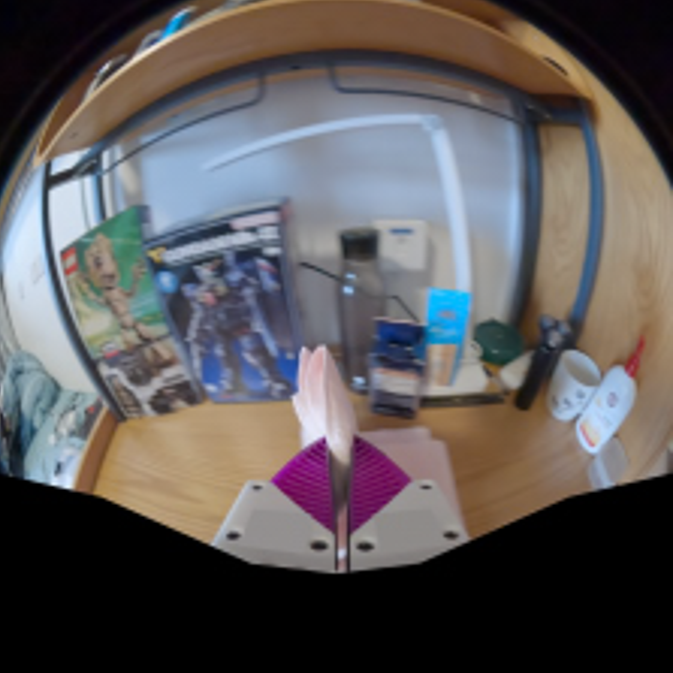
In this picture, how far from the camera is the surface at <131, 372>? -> About 360 mm
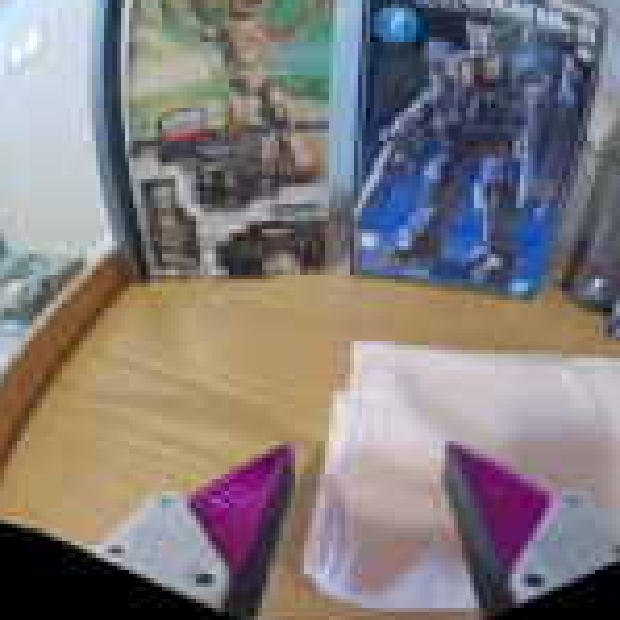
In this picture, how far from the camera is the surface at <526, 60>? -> About 187 mm
